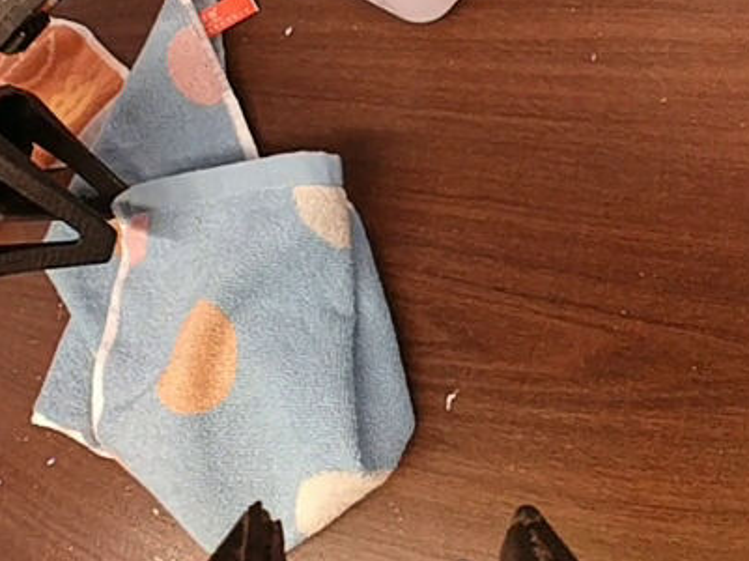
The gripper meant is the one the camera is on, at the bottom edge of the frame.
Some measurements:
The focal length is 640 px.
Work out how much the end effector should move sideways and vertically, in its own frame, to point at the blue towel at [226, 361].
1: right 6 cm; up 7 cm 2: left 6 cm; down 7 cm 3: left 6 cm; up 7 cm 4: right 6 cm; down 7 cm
2
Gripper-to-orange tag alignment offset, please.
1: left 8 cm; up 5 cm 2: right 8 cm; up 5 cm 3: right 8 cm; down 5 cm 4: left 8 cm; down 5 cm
1
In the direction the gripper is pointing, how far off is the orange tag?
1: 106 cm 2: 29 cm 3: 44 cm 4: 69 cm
2
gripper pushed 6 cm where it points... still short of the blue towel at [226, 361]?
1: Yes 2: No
1
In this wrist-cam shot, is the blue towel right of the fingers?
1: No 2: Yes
1
